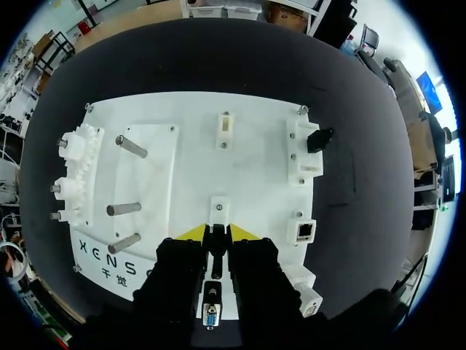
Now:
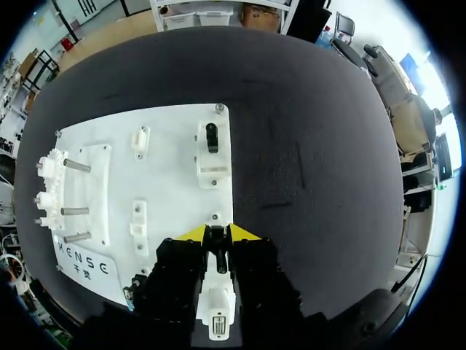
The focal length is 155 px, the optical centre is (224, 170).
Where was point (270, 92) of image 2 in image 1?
[333, 102]
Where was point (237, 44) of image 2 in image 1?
[299, 48]
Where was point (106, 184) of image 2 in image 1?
[171, 173]
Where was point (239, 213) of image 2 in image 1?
[315, 210]
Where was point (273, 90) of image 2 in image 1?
[335, 100]
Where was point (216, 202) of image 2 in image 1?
[300, 199]
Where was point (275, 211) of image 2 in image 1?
[336, 210]
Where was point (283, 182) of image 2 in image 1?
[343, 185]
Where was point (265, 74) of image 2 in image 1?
[327, 84]
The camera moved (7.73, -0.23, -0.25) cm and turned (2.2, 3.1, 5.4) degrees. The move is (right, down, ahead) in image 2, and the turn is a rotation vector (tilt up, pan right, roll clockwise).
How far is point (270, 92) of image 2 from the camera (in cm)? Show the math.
Match in image 1: (333, 102)
Lens distortion: too large to triangulate
Estimated depth ≈ 18.0 cm
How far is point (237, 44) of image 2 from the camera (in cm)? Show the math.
Match in image 1: (299, 48)
Lens distortion: too large to triangulate
Estimated depth ≈ 19.8 cm
